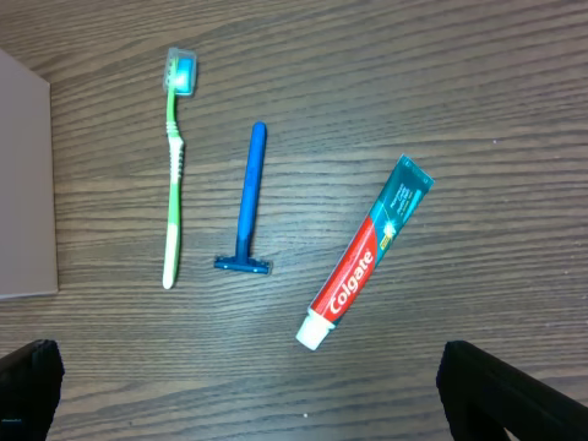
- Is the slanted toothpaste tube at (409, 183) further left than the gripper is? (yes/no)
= No
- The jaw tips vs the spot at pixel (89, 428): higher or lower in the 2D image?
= Higher
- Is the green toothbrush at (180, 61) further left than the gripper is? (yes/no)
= Yes
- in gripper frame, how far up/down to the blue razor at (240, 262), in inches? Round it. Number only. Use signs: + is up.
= -3
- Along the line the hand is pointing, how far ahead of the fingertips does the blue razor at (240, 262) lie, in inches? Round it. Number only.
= 7
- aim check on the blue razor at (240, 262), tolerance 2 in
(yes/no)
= No
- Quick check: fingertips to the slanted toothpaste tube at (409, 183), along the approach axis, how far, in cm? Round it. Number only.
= 19
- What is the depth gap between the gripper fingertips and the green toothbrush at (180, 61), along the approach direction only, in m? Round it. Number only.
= 0.27
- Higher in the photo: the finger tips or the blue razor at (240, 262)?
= The blue razor at (240, 262)
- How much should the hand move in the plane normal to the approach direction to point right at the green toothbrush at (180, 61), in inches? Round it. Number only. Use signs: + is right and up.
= [-2, 2]
